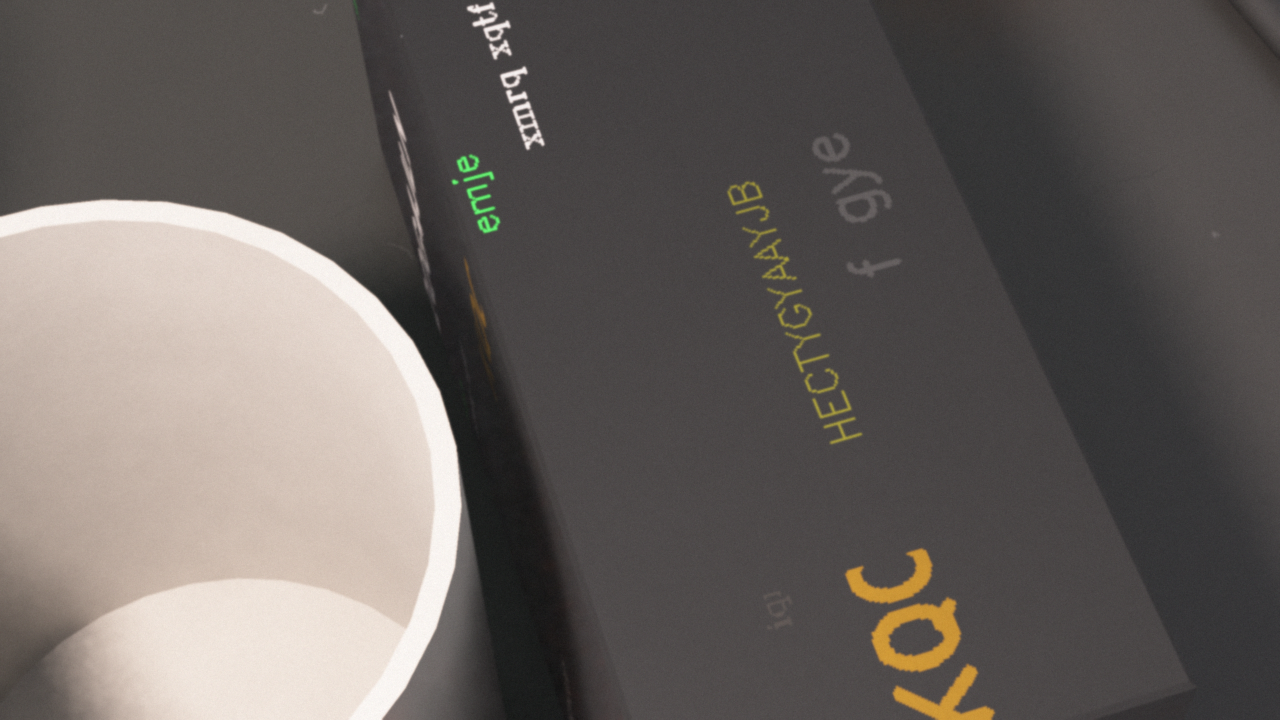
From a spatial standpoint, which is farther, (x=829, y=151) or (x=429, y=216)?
(x=429, y=216)

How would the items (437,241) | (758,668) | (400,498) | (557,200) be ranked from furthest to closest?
(437,241), (400,498), (557,200), (758,668)

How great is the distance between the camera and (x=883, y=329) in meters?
0.307

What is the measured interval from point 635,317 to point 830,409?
28mm

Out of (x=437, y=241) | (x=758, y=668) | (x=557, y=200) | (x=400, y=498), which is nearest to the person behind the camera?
(x=758, y=668)

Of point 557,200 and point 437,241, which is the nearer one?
point 557,200

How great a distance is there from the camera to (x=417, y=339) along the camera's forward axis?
0.420 m

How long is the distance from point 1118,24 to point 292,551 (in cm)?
18.5

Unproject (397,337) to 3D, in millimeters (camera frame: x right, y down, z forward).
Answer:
(-30, -3, 295)

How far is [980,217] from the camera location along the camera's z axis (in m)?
0.431

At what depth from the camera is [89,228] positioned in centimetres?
30.7

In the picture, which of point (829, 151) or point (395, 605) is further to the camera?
point (395, 605)

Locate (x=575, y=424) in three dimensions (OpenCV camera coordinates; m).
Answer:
(-0.008, 0.008, 0.301)

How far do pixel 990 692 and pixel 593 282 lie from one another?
0.074 m

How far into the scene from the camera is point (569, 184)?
32.0 centimetres

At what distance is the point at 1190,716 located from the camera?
0.380 metres

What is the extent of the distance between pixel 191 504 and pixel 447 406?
58mm

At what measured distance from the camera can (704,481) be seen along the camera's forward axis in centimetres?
29.6

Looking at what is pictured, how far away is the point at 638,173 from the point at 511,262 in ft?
0.070

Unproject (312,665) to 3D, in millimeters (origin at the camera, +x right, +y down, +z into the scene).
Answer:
(-52, 48, 384)

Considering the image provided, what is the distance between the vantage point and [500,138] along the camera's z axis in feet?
1.063

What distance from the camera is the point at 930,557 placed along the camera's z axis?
290mm

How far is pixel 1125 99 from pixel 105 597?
0.202 meters
